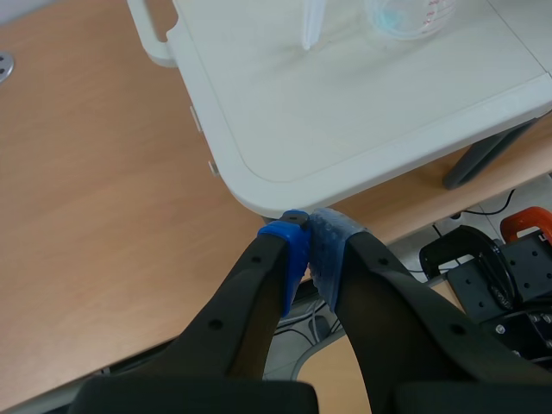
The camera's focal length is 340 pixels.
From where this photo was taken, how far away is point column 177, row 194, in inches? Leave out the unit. 21.2
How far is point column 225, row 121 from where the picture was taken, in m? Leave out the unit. 0.292
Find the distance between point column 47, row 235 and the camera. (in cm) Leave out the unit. 55.0
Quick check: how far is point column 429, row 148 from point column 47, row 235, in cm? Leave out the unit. 58.1
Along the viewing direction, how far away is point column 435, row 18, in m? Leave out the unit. 0.274
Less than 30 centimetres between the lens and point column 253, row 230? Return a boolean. false
